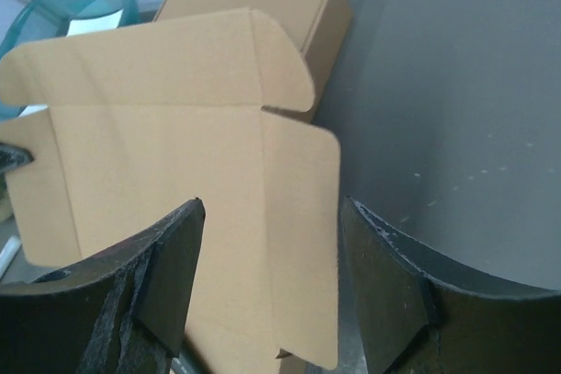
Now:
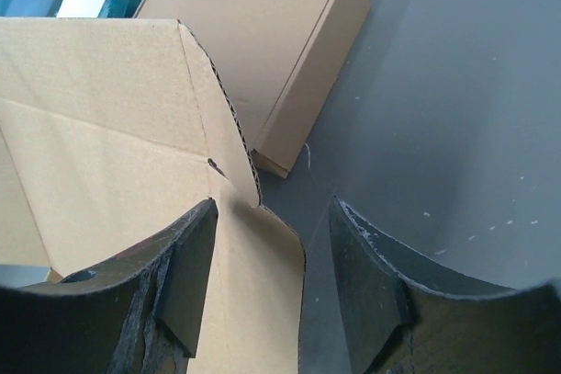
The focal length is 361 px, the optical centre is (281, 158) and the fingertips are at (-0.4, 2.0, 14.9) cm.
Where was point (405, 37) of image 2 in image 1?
[383, 37]
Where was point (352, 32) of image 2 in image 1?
[339, 36]
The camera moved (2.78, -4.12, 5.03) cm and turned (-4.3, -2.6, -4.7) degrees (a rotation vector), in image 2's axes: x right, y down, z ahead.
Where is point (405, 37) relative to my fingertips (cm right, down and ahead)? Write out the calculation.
Same point in image 1: (383, 37)
Lens distortion: small
Corrected for the turn = (383, 37) rotated by (4.3, 2.6, 4.7) degrees = (415, 14)
Parallax in y = 14 - 37 = -23 px
Pixels from centre = 14 - 158 = -144 px
Depth = (focal length · move down - pixels from centre · move ahead) / parallax = (361 · (-4.12) - (-144) · 5.03) / (-23) = (-1487.32 - (-724.32)) / (-23) = -763 / (-23) = 33.2 cm
Right of the camera ≈ 11.5 cm
Down from the camera ≈ -11.3 cm
Offset = (right, down, depth) - fingertips = (11.5, -11.3, 33.2) - (-0.4, 2.0, 14.9) = (11.9, -13.3, 18.3) cm
Between the fingers? no
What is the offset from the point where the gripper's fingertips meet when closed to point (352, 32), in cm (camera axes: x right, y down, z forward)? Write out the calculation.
Same point in image 1: (339, 36)
Lens distortion: small
Corrected for the turn = (339, 36) rotated by (4.3, 2.6, 4.7) degrees = (369, 10)
Parallax in y = 10 - 32 = -22 px
Pixels from centre = 10 - 158 = -148 px
Depth = (focal length · move down - pixels from centre · move ahead) / parallax = (361 · (-4.12) - (-148) · 5.03) / (-22) = (-1487.32 - (-744.44)) / (-22) = -742.88 / (-22) = 33.8 cm
Right of the camera = (x - centre x) · depth / focal length = (352 - 281) · 33.8 / 361 = 6.6 cm
Down from the camera = (y - centre y) · depth / focal length = (32 - 158) · 33.8 / 361 = -11.8 cm
Offset = (right, down, depth) - fingertips = (6.6, -11.8, 33.8) - (-0.4, 2.0, 14.9) = (7.0, -13.8, 18.9) cm
Between the fingers? no
